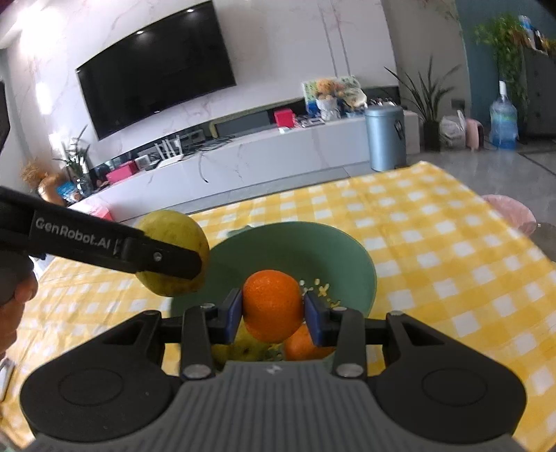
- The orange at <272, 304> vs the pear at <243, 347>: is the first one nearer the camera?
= Yes
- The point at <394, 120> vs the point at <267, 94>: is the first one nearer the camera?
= Yes
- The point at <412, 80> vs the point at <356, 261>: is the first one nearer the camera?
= No
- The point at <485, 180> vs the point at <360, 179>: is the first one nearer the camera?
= No
